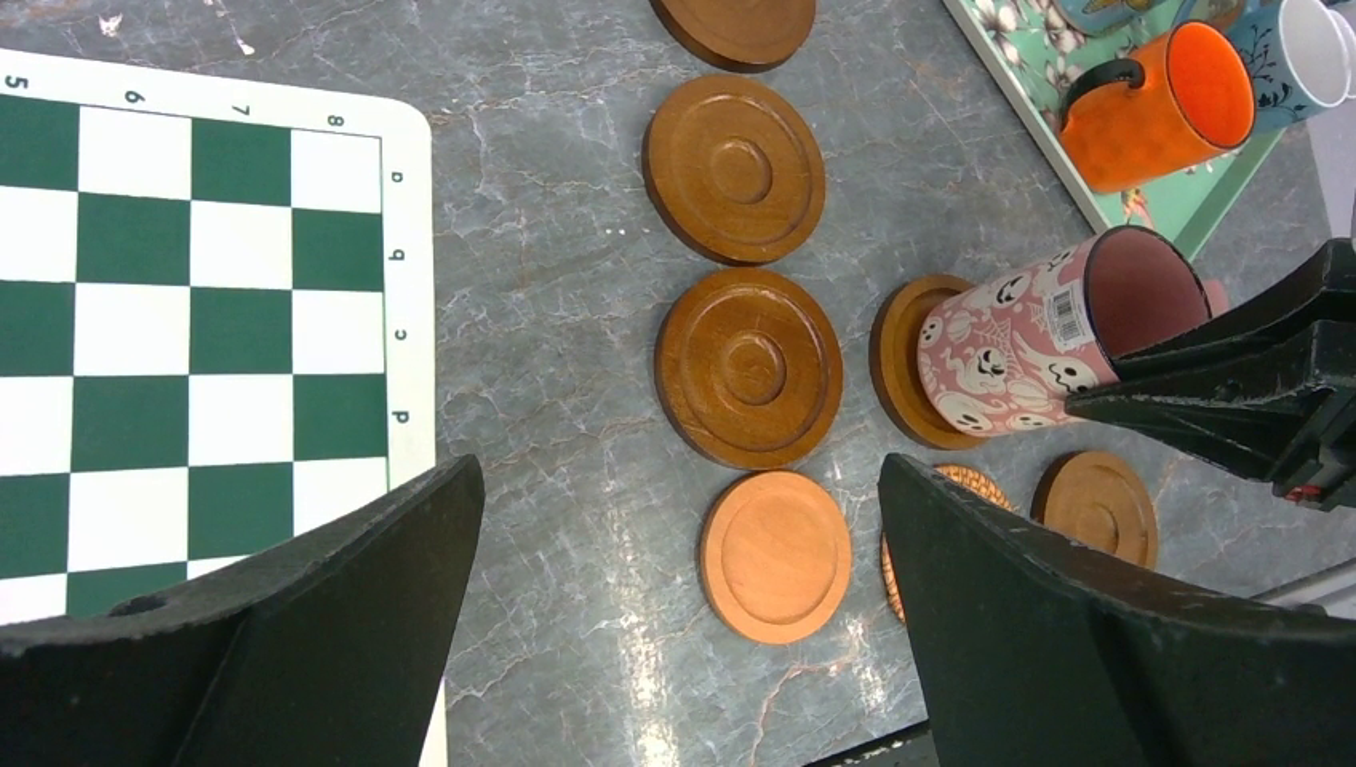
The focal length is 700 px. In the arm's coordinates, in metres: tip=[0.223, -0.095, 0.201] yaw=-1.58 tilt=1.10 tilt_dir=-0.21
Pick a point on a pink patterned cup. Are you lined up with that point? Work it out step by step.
Pink patterned cup: at (1024, 342)
Going straight down, the gripper lands at: (529, 494)
Gap right in the image ≈ 0.216 m
Gap up in the image ≈ 0.071 m
Image right, in the arm's axes = (cos(yaw), sin(yaw)) = (cos(-1.58), sin(-1.58)) = (-0.009, -1.000)
Image up, in the arm's axes = (-sin(yaw), cos(yaw)) = (1.000, -0.009)
Move = gap right · image right + gap up · image up = 0.216 · (-0.009, -1.000) + 0.071 · (1.000, -0.009) = (0.069, -0.217) m
Target = tip + move = (0.223, -0.095) + (0.069, -0.217) = (0.292, -0.312) m
Distance to move = √(0.069² + (-0.217)²) = 0.228 m
Lined up (within 0.02 m)? 0.228 ≥ 0.02, so no
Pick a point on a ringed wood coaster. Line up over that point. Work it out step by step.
Ringed wood coaster: at (731, 163)
Going straight down, the gripper lands at: (529, 494)
Gap right in the image ≈ 0.103 m
Gap up in the image ≈ 0.183 m
Image right, in the arm's axes = (cos(yaw), sin(yaw)) = (cos(-1.58), sin(-1.58)) = (-0.009, -1.000)
Image up, in the arm's axes = (-sin(yaw), cos(yaw)) = (1.000, -0.009)
Move = gap right · image right + gap up · image up = 0.103 · (-0.009, -1.000) + 0.183 · (1.000, -0.009) = (0.182, -0.105) m
Target = tip + move = (0.223, -0.095) + (0.182, -0.105) = (0.405, -0.200) m
Distance to move = √(0.182² + (-0.105)²) = 0.210 m
Lined up before the move (within 0.02 m)? 0.210 ≥ 0.02, so no
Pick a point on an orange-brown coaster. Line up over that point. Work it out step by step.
Orange-brown coaster: at (774, 539)
Going straight down, the gripper lands at: (529, 494)
Gap right in the image ≈ 0.128 m
Gap up in the image ≈ -0.023 m
Image right, in the arm's axes = (cos(yaw), sin(yaw)) = (cos(-1.58), sin(-1.58)) = (-0.009, -1.000)
Image up, in the arm's axes = (-sin(yaw), cos(yaw)) = (1.000, -0.009)
Move = gap right · image right + gap up · image up = 0.128 · (-0.009, -1.000) + (-0.023) · (1.000, -0.009) = (-0.024, -0.128) m
Target = tip + move = (0.223, -0.095) + (-0.024, -0.128) = (0.199, -0.223) m
Distance to move = √((-0.024)² + (-0.128)²) = 0.130 m
Lined up before the move (within 0.02 m)? 0.130 ≥ 0.02, so no
